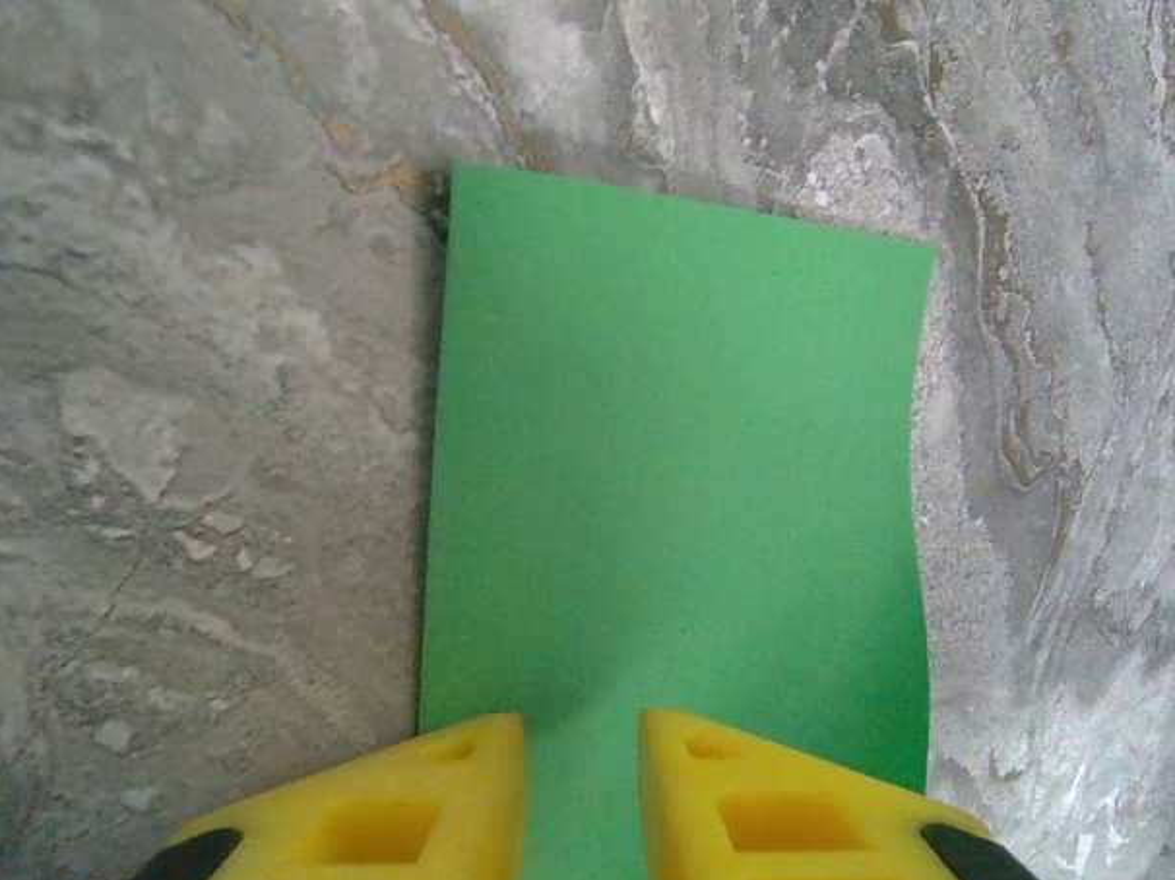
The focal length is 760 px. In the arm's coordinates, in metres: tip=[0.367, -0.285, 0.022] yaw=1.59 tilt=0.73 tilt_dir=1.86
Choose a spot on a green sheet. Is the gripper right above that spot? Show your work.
Green sheet: pixel (673, 518)
Going straight down, the gripper lands at: (550, 734)
Gap right in the picture ≈ 0.020 m
Gap up in the picture ≈ 0.025 m
Picture right, in the arm's axes = (cos(yaw), sin(yaw)) = (cos(1.59), sin(1.59)) = (-0.019, 1.000)
Picture up, in the arm's axes = (-sin(yaw), cos(yaw)) = (-1.000, -0.019)
Move = gap right * picture right + gap up * picture up = 0.020 * (-0.019, 1.000) + 0.025 * (-1.000, -0.019) = (-0.025, 0.020) m
Target = tip + move = (0.367, -0.285) + (-0.025, 0.020) = (0.342, -0.265) m
Distance to move = sqrt((-0.025)^2 + 0.020^2) = 0.032 m
Lined up (within 0.02 m)? 0.032 >= 0.02, so no
